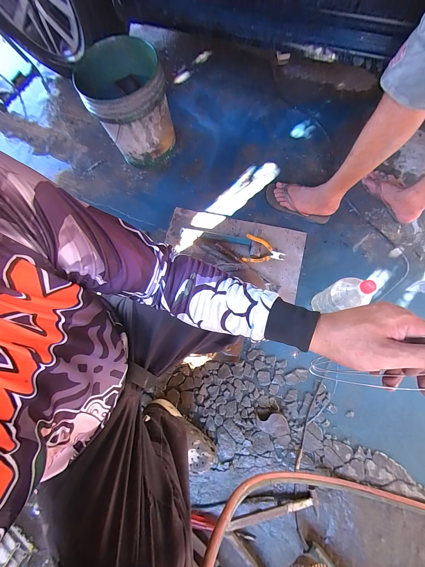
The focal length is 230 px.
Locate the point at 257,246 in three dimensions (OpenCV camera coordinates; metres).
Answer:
(0.166, -0.134, 0.845)

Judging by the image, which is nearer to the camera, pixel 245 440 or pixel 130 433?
pixel 130 433

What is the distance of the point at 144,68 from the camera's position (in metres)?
0.861

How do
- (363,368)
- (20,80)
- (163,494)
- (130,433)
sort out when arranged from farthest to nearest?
(20,80)
(130,433)
(163,494)
(363,368)

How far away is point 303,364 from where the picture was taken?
2.533 ft

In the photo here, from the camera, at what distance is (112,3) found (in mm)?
823

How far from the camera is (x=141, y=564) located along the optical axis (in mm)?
305

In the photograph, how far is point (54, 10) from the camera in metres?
0.929

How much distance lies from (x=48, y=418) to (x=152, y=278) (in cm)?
23.4

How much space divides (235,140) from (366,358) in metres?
1.108

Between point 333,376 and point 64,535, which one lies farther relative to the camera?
point 333,376

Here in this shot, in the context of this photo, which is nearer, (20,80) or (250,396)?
(250,396)

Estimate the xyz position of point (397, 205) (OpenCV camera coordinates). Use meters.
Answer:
(0.692, -0.291, 0.862)

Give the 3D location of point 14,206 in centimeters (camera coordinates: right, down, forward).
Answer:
(-16.1, -6.3, 18.8)

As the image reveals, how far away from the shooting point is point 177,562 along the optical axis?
1.046ft

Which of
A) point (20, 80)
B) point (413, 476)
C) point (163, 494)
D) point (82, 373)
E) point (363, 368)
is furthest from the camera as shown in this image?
point (20, 80)

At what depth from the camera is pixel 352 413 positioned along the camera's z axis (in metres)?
0.726

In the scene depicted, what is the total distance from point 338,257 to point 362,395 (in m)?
0.480

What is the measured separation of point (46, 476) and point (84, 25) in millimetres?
1428

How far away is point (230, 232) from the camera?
2.962 feet

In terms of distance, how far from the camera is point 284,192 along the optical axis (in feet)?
2.984

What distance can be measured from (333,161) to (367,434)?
1074 millimetres

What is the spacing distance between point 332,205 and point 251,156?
1.439ft
